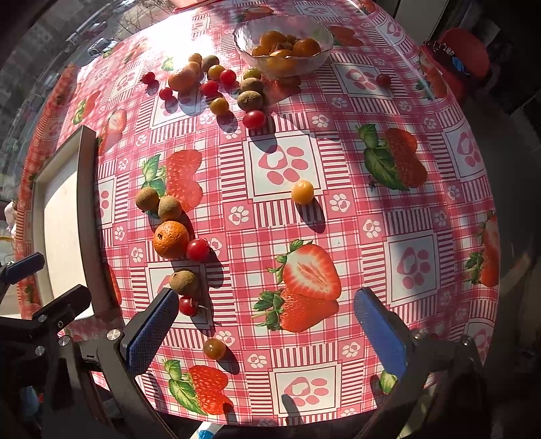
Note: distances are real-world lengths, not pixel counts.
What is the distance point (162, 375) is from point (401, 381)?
267 millimetres

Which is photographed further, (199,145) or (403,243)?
(199,145)

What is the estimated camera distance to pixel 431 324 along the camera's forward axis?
16.7 centimetres

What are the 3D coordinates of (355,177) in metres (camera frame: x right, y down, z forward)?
(0.091, -0.054, 0.192)

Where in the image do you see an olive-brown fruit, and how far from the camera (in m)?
(213,349), 0.174 m

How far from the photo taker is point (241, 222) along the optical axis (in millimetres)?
200

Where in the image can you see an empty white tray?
[61, 216]

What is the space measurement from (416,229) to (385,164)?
0.078 m

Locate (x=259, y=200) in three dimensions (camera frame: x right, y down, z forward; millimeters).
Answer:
(-6, -29, 200)

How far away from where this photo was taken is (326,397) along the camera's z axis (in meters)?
0.172

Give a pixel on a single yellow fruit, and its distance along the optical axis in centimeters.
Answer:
(302, 192), 18.1 centimeters

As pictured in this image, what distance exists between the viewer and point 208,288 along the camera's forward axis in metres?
0.197

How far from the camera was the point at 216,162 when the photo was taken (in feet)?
0.682

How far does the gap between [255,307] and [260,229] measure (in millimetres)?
76

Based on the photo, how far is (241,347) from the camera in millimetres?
189

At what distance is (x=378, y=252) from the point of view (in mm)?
184

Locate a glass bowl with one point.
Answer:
(318, 32)

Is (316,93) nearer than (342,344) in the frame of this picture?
No

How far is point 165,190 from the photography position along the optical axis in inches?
8.37

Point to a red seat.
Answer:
[463,50]

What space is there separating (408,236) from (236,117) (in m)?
0.231
